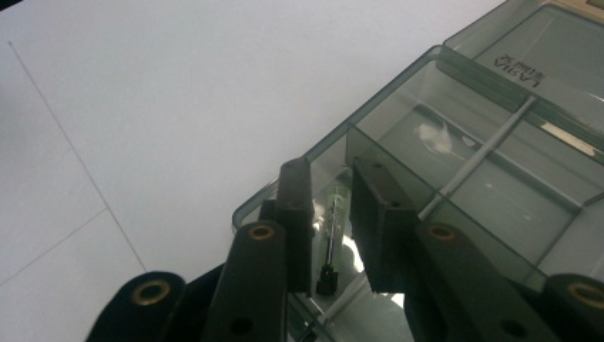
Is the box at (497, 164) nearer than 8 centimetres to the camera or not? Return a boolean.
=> False
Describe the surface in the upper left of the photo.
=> It is a plain white surface with a few thin, straight lines on it.
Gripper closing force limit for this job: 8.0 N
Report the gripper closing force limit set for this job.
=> 8.0 N
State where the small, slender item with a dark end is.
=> It is in a compartment of the clear plastic box, between the gripper's jaws.
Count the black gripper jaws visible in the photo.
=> Two
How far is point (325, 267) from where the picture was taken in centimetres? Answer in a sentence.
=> Point (325, 267) is at a depth of 13.9 centimetres.
